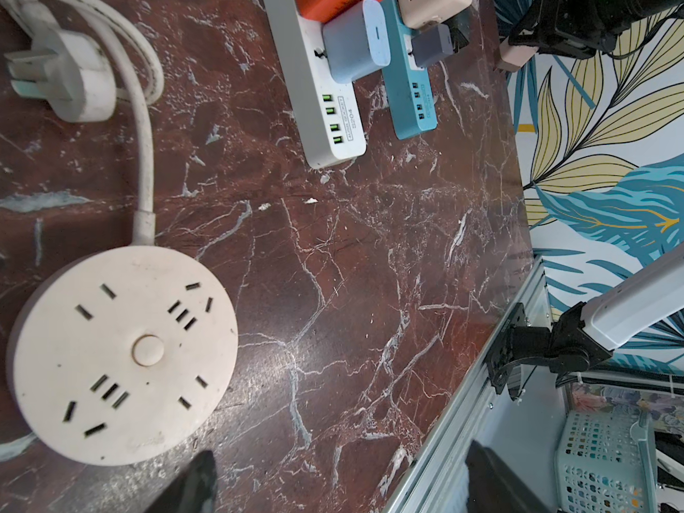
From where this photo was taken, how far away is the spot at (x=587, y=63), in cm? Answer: About 69.0 centimeters.
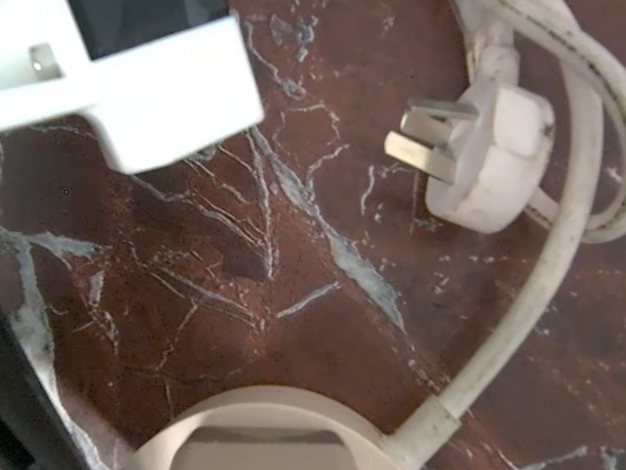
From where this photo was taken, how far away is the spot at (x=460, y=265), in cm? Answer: About 16.6 centimeters.
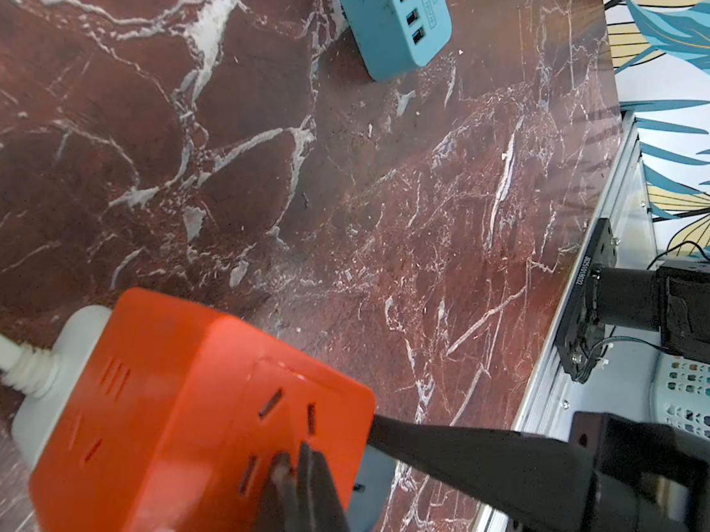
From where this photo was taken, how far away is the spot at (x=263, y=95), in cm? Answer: About 19.4 centimeters.
